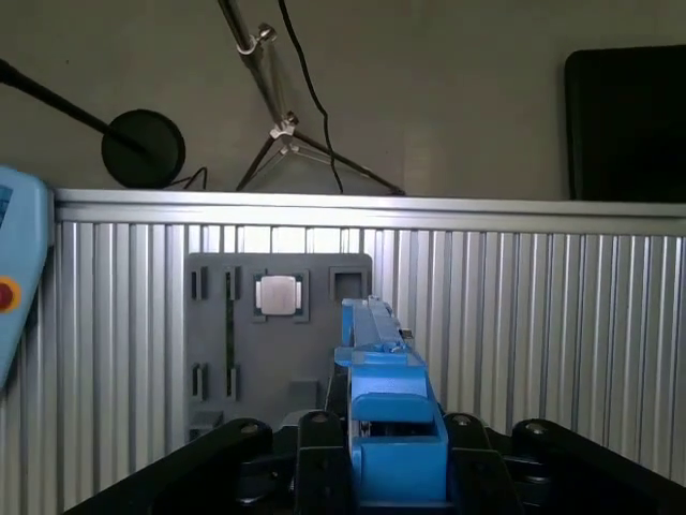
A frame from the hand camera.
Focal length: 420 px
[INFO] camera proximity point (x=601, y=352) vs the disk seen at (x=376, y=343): disk seen at (x=376, y=343)
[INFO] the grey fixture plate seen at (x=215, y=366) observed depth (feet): 1.5
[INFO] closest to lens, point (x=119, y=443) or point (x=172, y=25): point (x=119, y=443)
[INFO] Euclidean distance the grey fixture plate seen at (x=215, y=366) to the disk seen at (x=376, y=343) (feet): 1.3
